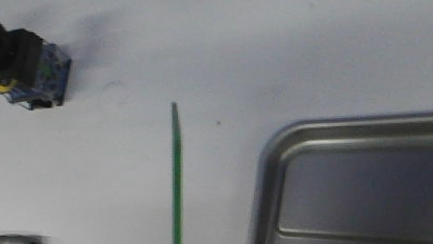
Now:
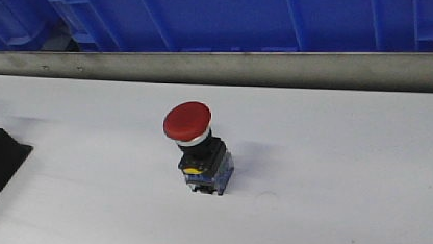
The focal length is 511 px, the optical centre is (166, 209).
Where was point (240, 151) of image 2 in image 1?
[77, 34]
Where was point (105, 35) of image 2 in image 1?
out of view
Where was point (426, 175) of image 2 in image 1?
out of view
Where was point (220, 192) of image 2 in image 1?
[58, 101]
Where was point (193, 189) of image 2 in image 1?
[27, 107]
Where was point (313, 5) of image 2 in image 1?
out of view
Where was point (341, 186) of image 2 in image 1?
[196, 44]
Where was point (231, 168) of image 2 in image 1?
[66, 63]
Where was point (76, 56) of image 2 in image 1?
out of view
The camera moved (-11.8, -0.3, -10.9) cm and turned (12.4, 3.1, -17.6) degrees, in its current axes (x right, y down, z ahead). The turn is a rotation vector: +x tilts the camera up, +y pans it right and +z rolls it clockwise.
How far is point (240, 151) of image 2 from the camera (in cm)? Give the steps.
Match in image 1: (77, 34)
Lens distortion: small
Without the rotation = (77, 34) rotated by (-12.4, -3.1, 17.6) degrees = (92, 127)
Parallax in x = 92 - 240 = -148 px
Pixels from centre = 92 - 166 = -74 px
Depth = (focal length × move right - pixels from centre × move ahead) / parallax = (511 × (-11.8) - (-74) × (-10.9)) / (-148) = (-6029.8 - 806.6) / (-148) = -6836.4 / (-148) = 46.2 cm
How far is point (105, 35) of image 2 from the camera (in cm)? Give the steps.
Match in image 1: out of view, so can't triangulate
Depth by eye ≈ 55.7 cm
